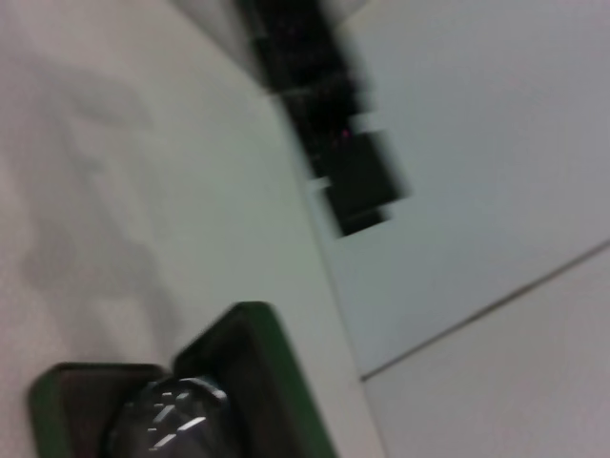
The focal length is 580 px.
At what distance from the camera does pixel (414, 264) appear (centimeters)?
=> 49.1
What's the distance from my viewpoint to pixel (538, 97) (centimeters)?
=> 47.4
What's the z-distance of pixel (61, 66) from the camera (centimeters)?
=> 36.2
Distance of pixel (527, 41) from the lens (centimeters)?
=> 50.0
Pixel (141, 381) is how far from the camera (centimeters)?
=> 26.5
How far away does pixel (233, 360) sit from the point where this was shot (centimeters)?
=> 24.2
